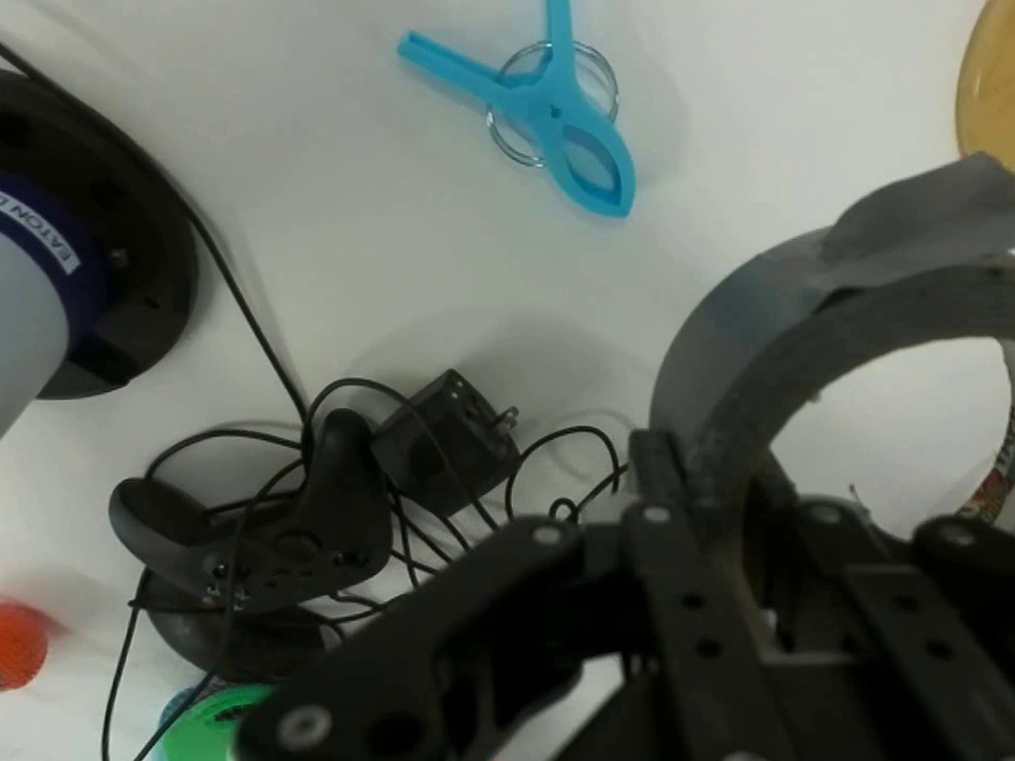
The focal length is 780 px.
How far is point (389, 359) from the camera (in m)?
0.416
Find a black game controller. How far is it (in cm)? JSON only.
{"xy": [292, 556], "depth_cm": 42.3}
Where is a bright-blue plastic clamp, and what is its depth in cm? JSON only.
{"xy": [550, 105], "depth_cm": 32.7}
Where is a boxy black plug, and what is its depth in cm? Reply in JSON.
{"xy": [444, 443], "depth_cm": 38.8}
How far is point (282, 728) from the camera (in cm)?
8.3
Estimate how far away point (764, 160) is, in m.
0.371
